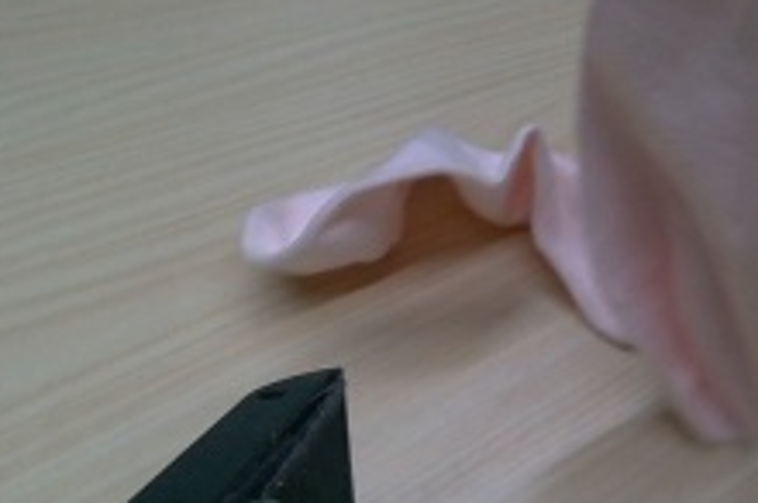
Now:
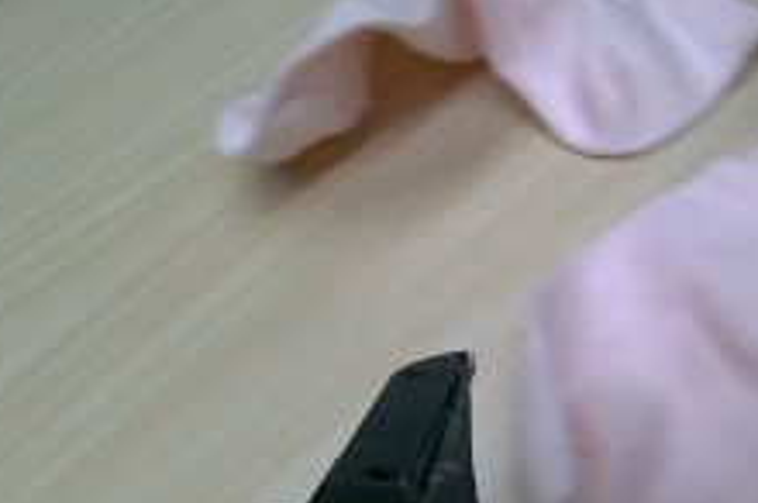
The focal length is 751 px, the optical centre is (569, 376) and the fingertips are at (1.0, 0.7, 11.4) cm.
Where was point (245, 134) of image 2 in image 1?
[281, 242]
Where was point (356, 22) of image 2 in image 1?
[436, 168]
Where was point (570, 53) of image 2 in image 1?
[612, 245]
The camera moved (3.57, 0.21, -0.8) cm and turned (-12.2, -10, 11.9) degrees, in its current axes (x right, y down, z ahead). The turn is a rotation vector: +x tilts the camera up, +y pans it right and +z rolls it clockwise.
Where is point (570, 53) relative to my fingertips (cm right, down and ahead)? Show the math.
Same point in image 1: (612, 245)
Lens distortion: small
Corrected for the turn = (612, 245) rotated by (12.2, 10, -11.9) degrees = (704, 45)
Disparity in x = 704 − 570 = 134 px
Pixels from centre = 704 − 569 = 135 px
Depth = (focal length × move right − pixels from centre × move ahead) ÷ disparity = (751 × 3.57 − 135 × (-0.8)) ÷ 134 = (2681.07 − (-108)) ÷ 134 = 2789.07 ÷ 134 = 20.8 cm
Right of the camera = (x − centre x) × depth ÷ focal length = (570 − 569) × 20.8 ÷ 751 = 0.0 cm
Down from the camera = (y − centre y) × depth ÷ focal length = (53 − 376) × 20.8 ÷ 751 = -8.9 cm
From the fingertips = (right, down, depth) − fingertips = (0.0, -8.9, 20.8) − (1.0, 0.7, 11.4) = (-1.0, -9.6, 9.4) cm
Is that point where the fingertips would close? no
